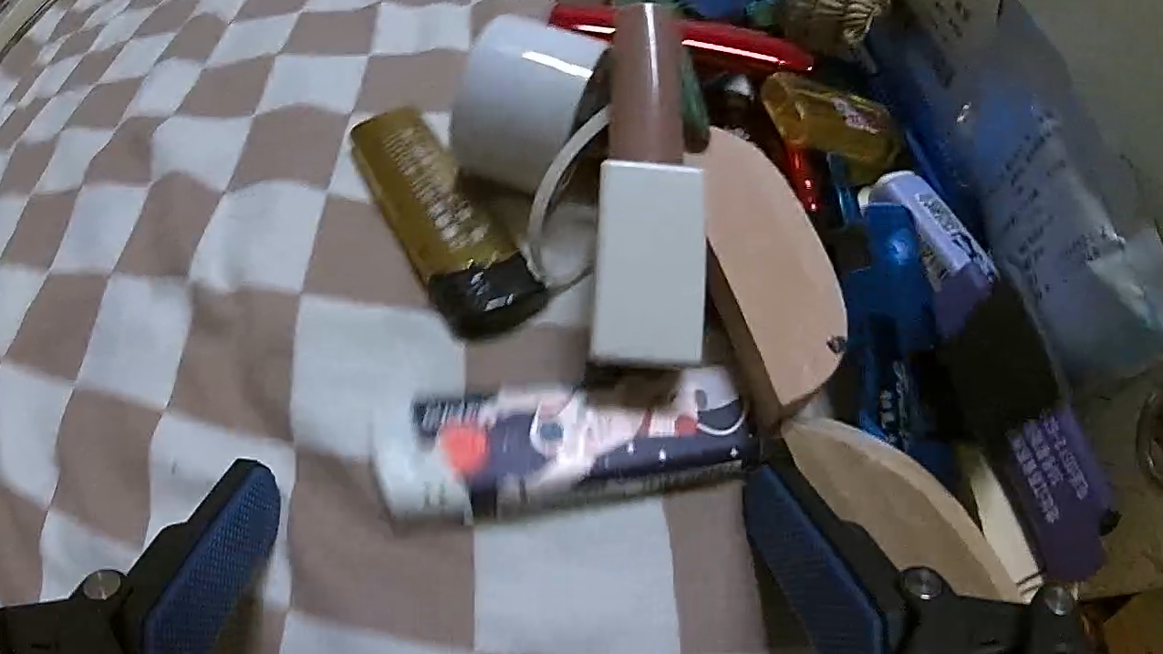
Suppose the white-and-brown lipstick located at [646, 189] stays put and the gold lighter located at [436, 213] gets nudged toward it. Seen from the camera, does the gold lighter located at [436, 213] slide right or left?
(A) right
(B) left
A
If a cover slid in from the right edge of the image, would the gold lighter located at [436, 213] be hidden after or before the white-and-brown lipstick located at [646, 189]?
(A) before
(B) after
B
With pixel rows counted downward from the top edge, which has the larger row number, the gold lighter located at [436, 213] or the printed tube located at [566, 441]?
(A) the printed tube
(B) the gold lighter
A
